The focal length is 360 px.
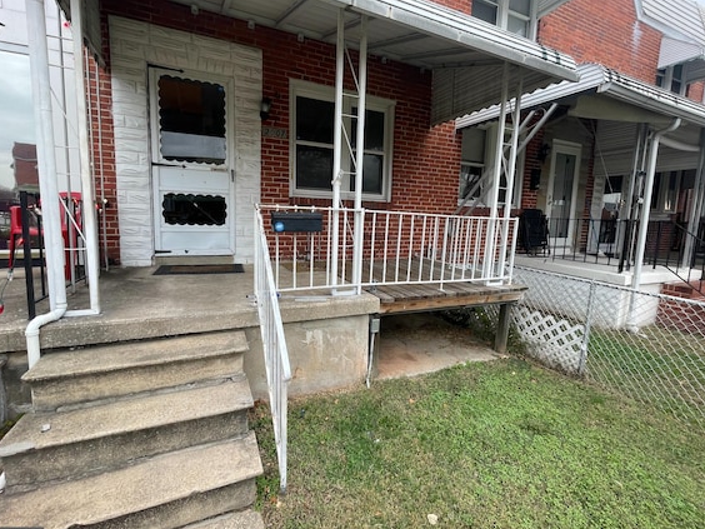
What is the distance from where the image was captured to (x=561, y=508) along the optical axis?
2.05 meters

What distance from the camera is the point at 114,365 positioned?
2.11m

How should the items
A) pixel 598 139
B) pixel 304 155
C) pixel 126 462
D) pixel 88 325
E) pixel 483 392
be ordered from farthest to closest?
pixel 598 139 → pixel 304 155 → pixel 483 392 → pixel 88 325 → pixel 126 462

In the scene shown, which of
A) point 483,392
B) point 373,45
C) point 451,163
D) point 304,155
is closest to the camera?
point 483,392

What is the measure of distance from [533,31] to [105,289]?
7.60 m

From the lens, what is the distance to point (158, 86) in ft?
13.3

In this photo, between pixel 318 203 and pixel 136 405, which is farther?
pixel 318 203

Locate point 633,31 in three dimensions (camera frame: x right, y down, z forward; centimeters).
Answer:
(618, -512, 785)

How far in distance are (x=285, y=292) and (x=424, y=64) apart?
12.8ft

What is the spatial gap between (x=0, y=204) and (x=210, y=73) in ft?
9.14

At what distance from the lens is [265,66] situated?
14.6ft

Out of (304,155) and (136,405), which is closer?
(136,405)

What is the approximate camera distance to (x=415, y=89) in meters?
5.43

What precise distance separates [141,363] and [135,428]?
406 mm

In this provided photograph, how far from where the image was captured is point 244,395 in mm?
2240

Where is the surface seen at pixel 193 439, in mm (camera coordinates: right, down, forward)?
(-928, 1017, 2064)

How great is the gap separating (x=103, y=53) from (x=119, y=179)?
1.31 m

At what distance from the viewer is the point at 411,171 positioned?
5.64 metres

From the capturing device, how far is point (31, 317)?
226 centimetres

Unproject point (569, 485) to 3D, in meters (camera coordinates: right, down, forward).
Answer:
(1.32, 1.35, 2.21)

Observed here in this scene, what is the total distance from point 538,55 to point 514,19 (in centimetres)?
384

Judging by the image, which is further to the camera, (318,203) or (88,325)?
(318,203)

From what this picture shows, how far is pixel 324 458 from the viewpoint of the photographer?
230 cm
